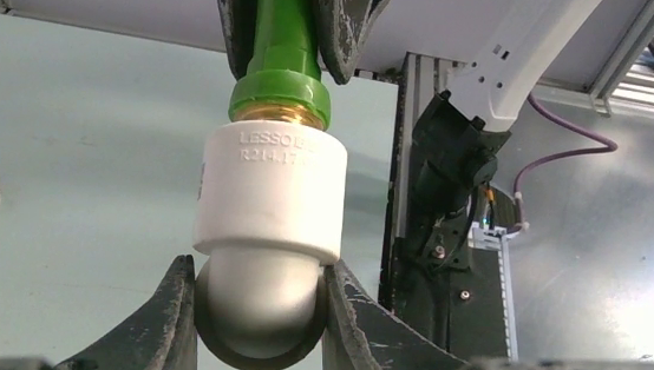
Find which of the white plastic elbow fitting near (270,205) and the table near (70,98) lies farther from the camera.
The table
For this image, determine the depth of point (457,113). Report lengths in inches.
Approximately 20.5 in
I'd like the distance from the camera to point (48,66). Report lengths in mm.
Approximately 721 mm
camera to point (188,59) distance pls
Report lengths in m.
Approximately 0.777 m
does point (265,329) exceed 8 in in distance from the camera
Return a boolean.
False
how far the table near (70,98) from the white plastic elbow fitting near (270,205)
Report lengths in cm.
Approximately 67.8 cm
